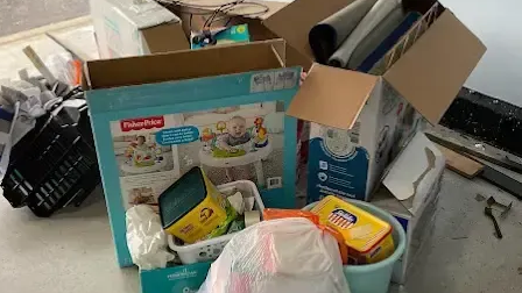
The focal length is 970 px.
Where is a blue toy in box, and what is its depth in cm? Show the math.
Position in the image: (194, 123)
Opposite edges: (96, 144), (289, 102)
Apparent span = √((289 − 96)² + (144 − 102)²) = 198 px
Real span ≈ 57.1 cm
Depth = focal length × real span / apparent span = 970 × 57.1 / 198 = 279.7 cm
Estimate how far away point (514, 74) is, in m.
3.425
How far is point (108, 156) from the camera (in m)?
2.788
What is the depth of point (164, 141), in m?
2.794
